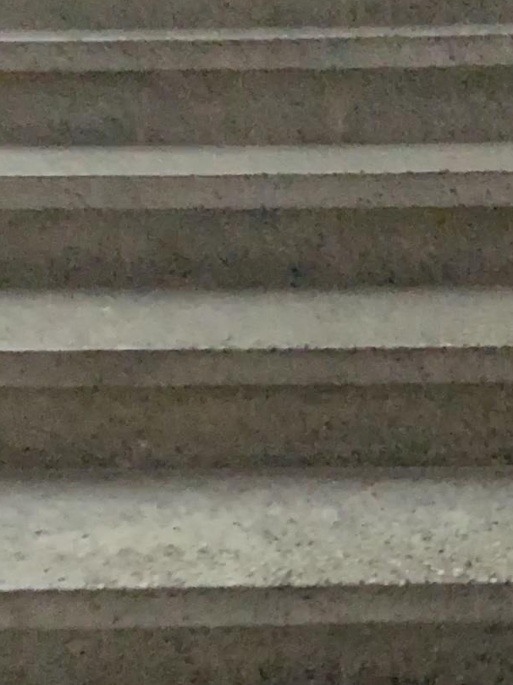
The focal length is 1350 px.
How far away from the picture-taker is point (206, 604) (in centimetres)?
133

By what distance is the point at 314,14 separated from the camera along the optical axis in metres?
2.32

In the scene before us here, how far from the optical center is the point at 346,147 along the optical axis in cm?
194

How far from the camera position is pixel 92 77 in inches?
85.1

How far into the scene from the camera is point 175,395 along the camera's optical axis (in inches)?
62.7

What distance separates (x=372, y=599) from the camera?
132 centimetres

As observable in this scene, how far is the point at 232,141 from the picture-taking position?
2116 millimetres

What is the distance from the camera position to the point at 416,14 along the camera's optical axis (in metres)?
2.31

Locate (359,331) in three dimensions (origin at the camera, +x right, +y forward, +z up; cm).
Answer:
(12, 161, 1)

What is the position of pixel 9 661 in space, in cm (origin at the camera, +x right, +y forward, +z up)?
(-25, 137, -33)

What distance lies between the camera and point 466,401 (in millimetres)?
1577
